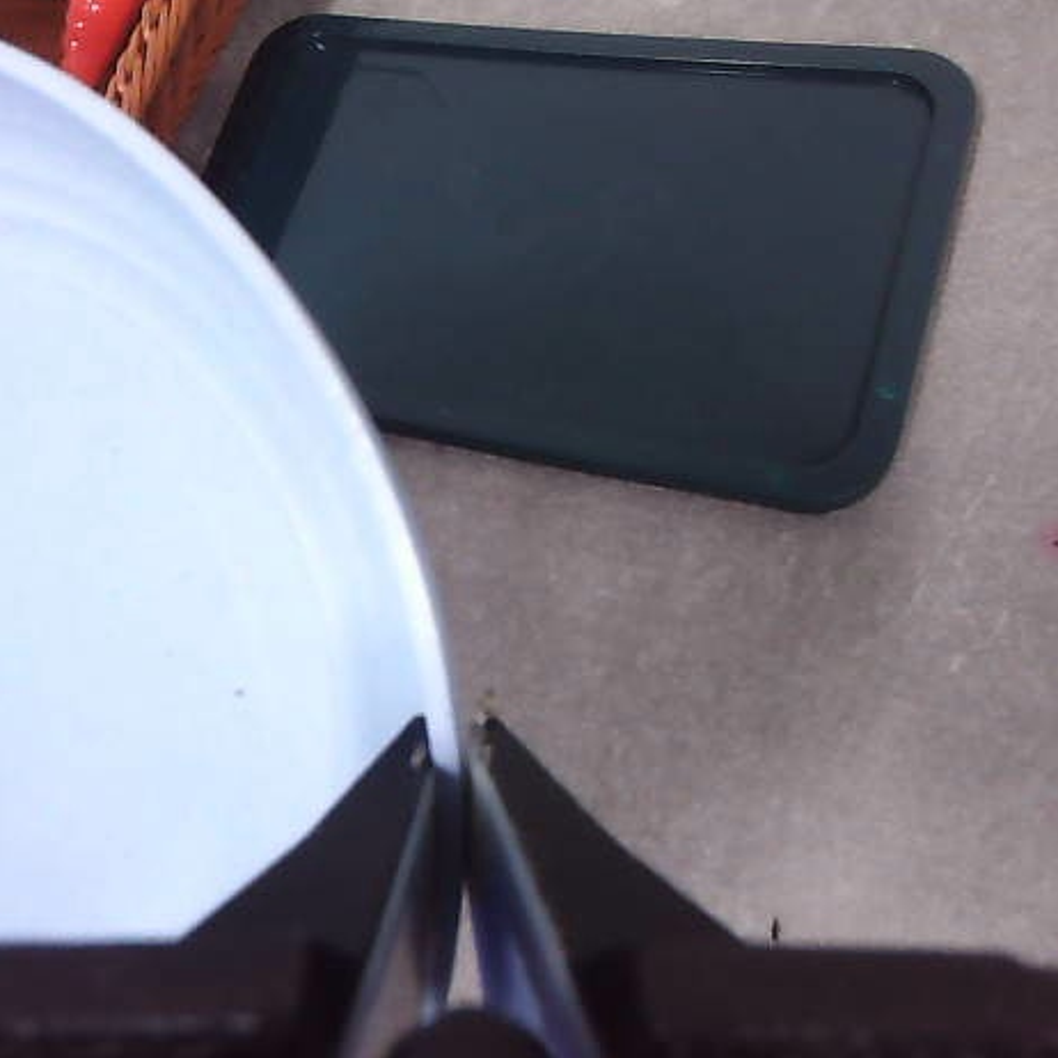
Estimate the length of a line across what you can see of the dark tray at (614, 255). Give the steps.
Real size ≈ 26.8 cm
Edges: (213, 159), (931, 294)
Size in the image = √((931 − 213)² + (294 − 159)²) = 731 px
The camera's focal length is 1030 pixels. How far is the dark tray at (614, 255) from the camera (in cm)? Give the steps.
Distance = focal length × real size ÷ size in the image = 1030 × 26.8 ÷ 731 = 37.8 cm
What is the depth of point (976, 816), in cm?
27.4
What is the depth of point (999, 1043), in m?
0.053
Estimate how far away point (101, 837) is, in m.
0.174
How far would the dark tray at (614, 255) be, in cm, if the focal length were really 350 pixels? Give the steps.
Distance = focal length × real size ÷ size in the image = 350 × 26.8 ÷ 731 = 12.8 cm
